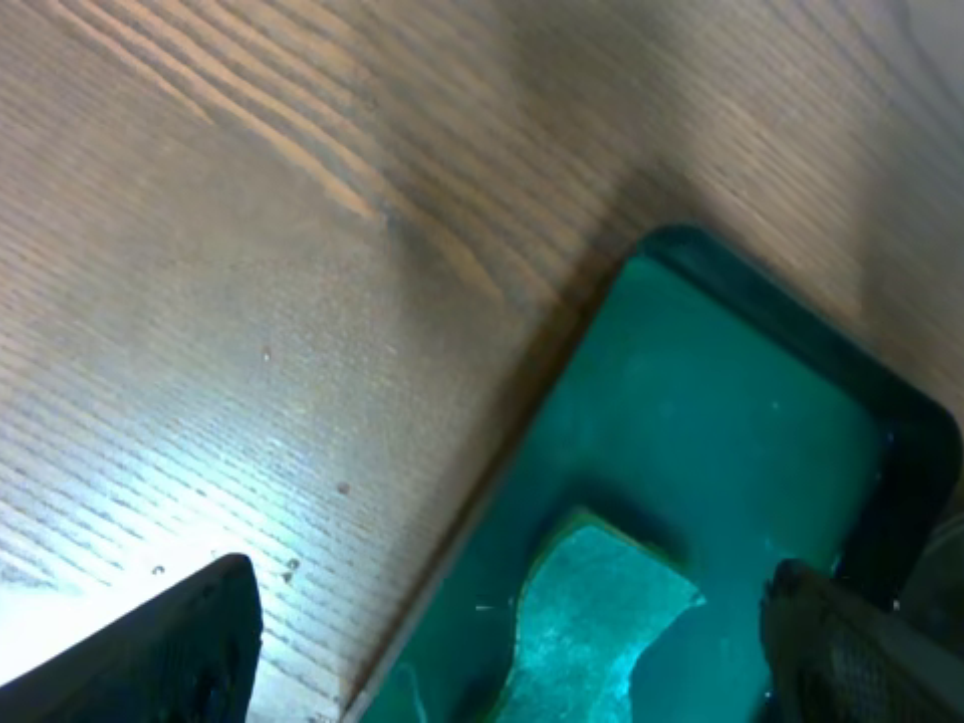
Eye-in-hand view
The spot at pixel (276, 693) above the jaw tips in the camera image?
No
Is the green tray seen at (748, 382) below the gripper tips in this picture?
No
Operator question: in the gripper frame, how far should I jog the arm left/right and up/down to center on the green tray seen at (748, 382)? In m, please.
0.114 meters to the right, 0.074 meters down
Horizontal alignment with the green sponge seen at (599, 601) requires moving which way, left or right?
Right
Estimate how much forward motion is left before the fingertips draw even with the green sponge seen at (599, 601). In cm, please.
12.6 centimeters
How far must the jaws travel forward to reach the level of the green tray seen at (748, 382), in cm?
20.7 centimeters
